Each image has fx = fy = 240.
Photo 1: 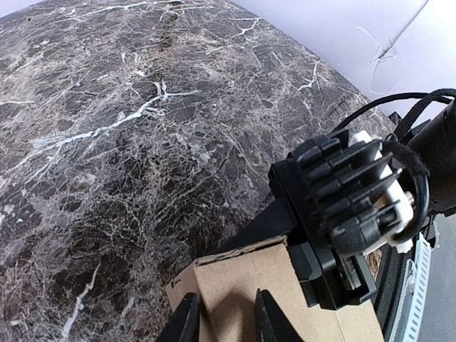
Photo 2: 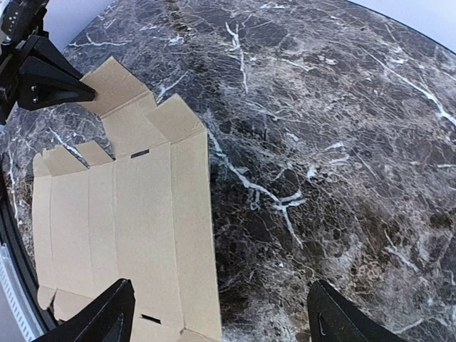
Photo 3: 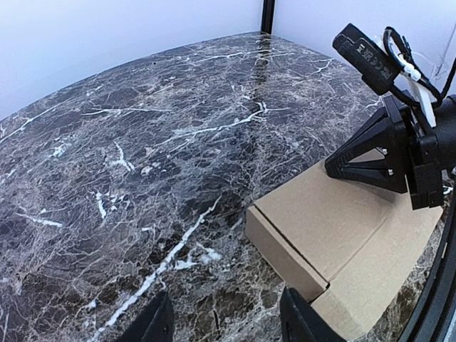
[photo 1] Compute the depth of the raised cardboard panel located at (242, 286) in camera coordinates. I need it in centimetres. It's 9.7 centimeters away.
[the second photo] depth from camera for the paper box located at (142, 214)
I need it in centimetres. 24.3 centimeters from the camera.
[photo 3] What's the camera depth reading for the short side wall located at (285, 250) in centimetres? About 17.5 centimeters from the camera.
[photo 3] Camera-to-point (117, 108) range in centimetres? 38.8 centimeters, roughly.
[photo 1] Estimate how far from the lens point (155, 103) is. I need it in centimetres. The camera is 25.4 centimeters from point (155, 103).
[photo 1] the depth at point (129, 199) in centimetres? Close to 19.3 centimeters.
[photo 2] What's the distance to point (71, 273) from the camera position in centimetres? The depth is 27.2 centimeters.
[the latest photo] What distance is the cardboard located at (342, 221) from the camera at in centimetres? Estimated at 18.6 centimeters.
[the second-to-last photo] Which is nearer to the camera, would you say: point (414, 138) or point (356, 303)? Point (356, 303), I think.
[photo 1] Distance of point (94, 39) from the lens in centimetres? It's 27.9 centimeters away.
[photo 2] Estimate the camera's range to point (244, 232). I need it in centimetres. About 24.4 centimeters from the camera.
